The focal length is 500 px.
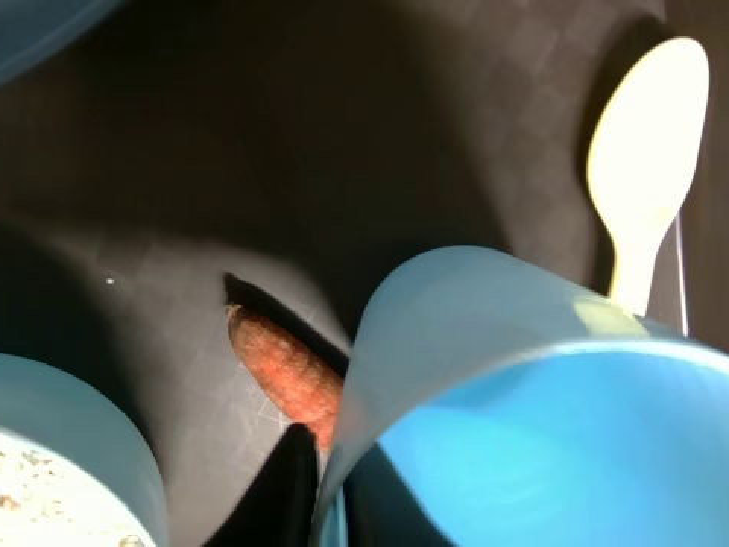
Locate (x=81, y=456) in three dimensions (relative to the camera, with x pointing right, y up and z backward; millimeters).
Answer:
(-62, -40, -103)

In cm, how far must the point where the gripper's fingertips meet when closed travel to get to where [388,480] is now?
2.8

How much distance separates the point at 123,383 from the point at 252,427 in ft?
0.14

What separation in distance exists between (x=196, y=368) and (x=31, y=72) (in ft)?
0.29

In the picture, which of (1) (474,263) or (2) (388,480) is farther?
(1) (474,263)

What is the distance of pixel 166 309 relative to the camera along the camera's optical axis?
0.446 feet

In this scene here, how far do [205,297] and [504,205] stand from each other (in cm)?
9.1

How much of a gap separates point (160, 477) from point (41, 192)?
0.09 meters

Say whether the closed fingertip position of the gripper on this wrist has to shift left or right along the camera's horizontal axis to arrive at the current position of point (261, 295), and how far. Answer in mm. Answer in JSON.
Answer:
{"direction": "left", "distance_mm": 21}

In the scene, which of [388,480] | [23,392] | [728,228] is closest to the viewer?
[388,480]

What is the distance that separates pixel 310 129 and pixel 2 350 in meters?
0.10

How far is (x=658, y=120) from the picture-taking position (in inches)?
5.56

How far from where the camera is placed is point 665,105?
0.14m

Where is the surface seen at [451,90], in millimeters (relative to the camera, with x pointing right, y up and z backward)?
(23, 50, -136)

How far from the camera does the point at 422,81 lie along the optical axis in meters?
0.13

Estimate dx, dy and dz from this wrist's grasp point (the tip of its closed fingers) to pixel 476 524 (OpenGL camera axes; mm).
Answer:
(37, -29, -30)

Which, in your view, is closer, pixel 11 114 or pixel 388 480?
pixel 388 480

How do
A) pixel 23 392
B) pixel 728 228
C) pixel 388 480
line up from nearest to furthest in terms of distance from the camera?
pixel 388 480
pixel 23 392
pixel 728 228

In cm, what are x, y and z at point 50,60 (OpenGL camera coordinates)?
(-7.6, 5.2, -11.3)

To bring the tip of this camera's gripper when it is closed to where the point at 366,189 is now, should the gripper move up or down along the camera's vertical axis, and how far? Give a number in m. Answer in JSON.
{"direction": "up", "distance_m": 0.058}

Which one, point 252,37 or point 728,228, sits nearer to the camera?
point 252,37

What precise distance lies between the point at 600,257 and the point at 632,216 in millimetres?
16

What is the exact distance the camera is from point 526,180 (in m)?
0.15

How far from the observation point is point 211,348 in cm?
14.2

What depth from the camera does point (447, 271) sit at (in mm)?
129

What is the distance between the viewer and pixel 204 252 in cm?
13.4

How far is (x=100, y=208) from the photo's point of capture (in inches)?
4.91
